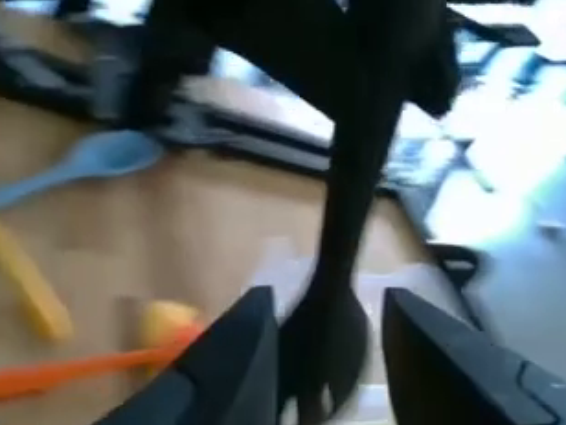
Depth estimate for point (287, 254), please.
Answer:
62 cm.
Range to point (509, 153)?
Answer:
386 cm.
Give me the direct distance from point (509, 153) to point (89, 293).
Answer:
379 cm.
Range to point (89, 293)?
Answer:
46 cm.
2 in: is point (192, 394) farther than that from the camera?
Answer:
Yes.
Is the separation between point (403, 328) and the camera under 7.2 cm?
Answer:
No.
